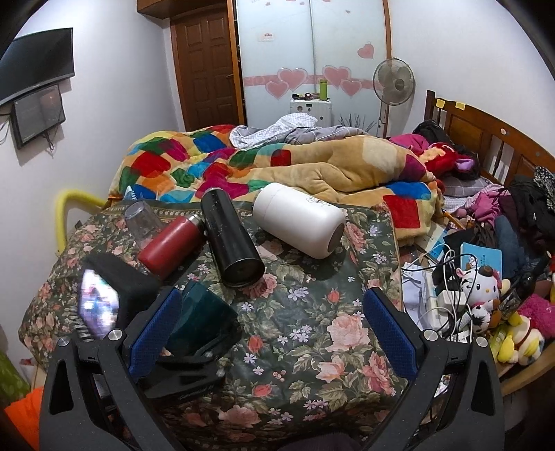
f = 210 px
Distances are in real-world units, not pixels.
What's the spatial distance between point (311,58) and point (191,402)? Tell me briefly.
Answer:
About 230.1 cm apart.
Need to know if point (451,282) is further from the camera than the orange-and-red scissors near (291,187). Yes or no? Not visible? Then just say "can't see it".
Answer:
can't see it
Looking at this photo, is point (218,298) or point (126,73) farther from where the picture was taken? Tell me briefly.
Answer:
That's point (126,73).
Can you tell how much farther the camera is from the patchwork blanket near (243,163) than from point (342,239)? Tell me briefly. Not visible? Then just say "can't see it".
Answer:
The patchwork blanket near (243,163) sits 44.1 cm further back.
